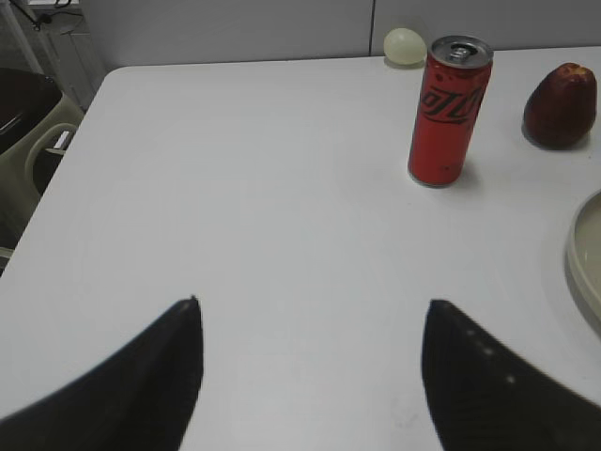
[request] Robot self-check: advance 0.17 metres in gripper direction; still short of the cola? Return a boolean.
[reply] true
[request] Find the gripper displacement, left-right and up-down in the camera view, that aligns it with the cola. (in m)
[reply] It needs 0.121 metres to the right and 0.015 metres up.
